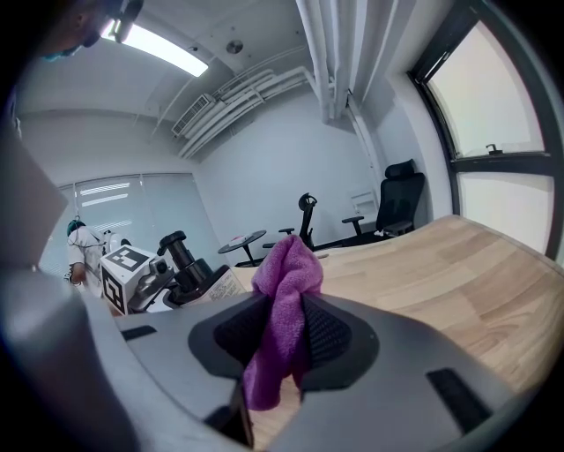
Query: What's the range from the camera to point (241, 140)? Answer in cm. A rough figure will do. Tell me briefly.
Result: 212 cm.
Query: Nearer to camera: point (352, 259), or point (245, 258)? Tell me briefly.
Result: That's point (352, 259).
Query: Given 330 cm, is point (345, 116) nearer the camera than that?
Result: Yes
